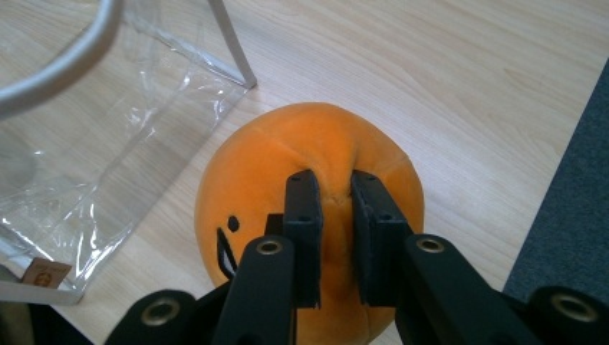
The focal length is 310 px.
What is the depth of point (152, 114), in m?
0.303
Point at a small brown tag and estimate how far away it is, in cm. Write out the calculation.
Pixel: (45, 275)
Edges: (27, 269), (63, 278)
Apparent size = √((63 − 27)² + (278 − 269)²) = 37 px
True size ≈ 2.5 cm
Distance = focal length × true size / apparent size = 310 × 2.5 / 37 = 20.9 cm
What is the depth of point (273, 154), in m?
0.115
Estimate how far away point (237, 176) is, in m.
0.119
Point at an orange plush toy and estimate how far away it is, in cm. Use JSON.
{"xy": [309, 135], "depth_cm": 11.9}
